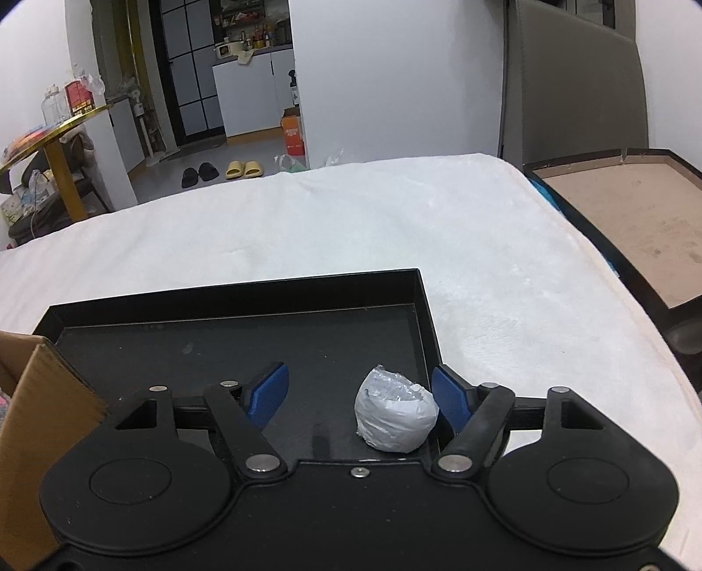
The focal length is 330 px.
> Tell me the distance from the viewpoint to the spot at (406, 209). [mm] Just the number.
388
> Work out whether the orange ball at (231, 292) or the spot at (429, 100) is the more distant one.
no orange ball visible
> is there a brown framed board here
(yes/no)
yes
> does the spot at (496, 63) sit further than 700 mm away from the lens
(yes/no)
yes
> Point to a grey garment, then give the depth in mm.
no grey garment in this image
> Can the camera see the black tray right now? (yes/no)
yes
